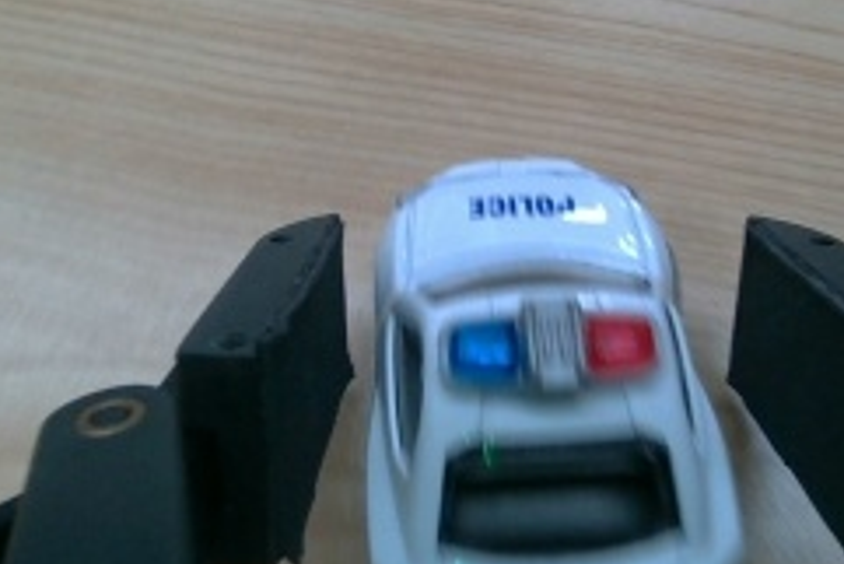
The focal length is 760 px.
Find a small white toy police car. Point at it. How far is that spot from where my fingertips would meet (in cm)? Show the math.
Where the fingertips would meet: at (535, 274), depth ≈ 11.2 cm
Small white toy police car: at (555, 513), depth ≈ 6.7 cm
Ahead = object depth - fingertip depth = 6.7 - 11.2 = -4.5 cm
Right of the fingertips ≈ -0.2 cm
Down from the fingertips ≈ 1.8 cm
Total distance = √(ahead² + right² + down²) = √((-4.5)² + (-0.2)² + 1.8²) = 4.9 cm
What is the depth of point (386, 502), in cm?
6.9
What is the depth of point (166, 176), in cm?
12.9
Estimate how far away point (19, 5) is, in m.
0.147
